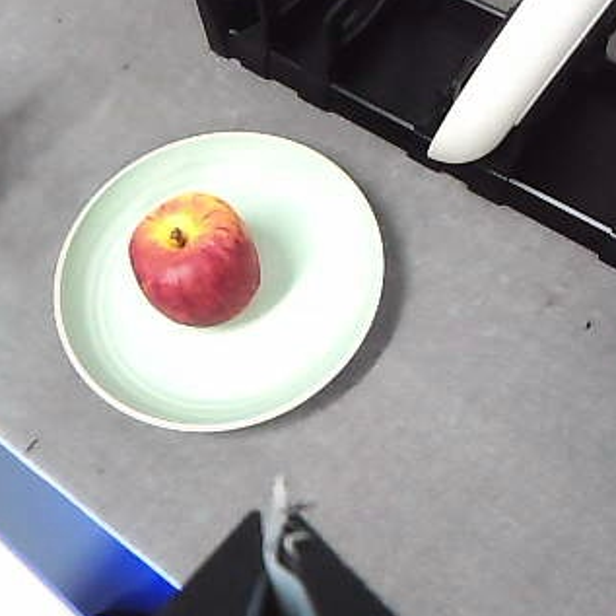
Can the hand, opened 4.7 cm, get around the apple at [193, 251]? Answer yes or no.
no
